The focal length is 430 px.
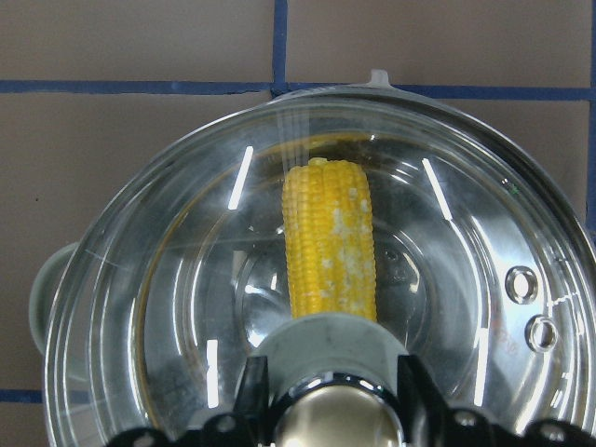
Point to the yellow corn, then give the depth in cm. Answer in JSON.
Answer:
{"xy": [331, 242], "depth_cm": 23.2}

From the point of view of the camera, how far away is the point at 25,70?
0.326m

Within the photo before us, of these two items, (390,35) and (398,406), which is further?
(390,35)

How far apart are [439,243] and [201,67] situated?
21.7 centimetres

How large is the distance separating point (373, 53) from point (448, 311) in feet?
0.645

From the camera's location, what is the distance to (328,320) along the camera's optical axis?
0.154m

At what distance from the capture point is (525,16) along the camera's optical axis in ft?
1.062

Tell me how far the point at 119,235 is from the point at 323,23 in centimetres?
22.7

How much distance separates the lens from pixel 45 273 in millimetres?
206

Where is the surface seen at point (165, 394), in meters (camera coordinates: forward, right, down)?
(0.220, -0.071, 0.089)

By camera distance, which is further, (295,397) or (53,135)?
(53,135)

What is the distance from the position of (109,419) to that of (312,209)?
140mm

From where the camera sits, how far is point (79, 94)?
326 mm

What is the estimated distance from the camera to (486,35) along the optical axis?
1.063 feet

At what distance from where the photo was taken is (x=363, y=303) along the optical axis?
0.238m

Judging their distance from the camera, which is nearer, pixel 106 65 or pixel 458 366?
pixel 458 366

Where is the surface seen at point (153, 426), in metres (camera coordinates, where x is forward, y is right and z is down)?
(0.214, -0.075, 0.103)

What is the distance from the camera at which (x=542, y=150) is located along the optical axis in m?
0.325
